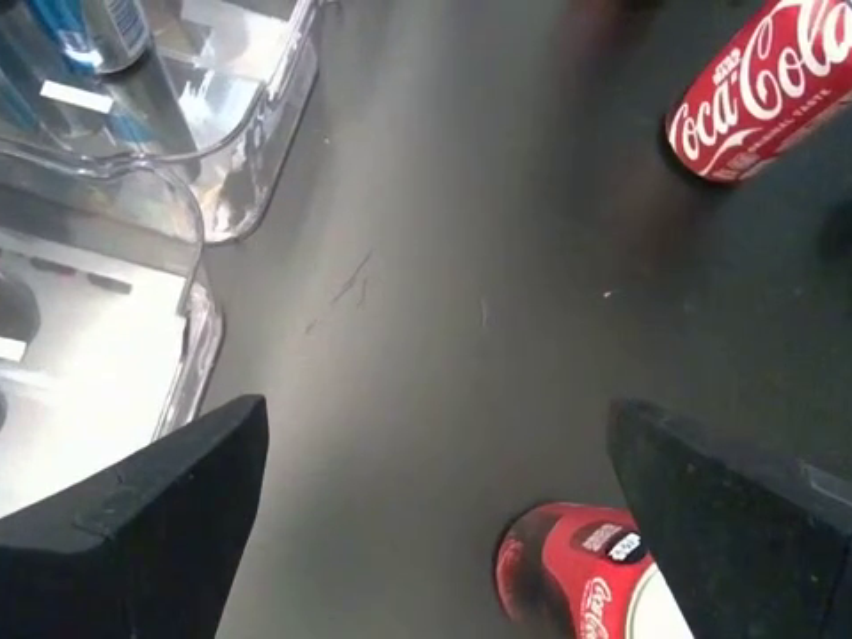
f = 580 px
Input: A robot computes the horizontal offset from the blue soda can at <98, 27> to the pinkish-red can at <817, 50> in image pixels, with x increasing rightward. Is that offset negative or positive? Answer in JSON.
Output: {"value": "positive"}
Input: Moving a pointer leftward across the image, is the pinkish-red can at <817, 50> reached after the blue soda can at <98, 27>? Answer in JSON.
Output: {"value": "no"}
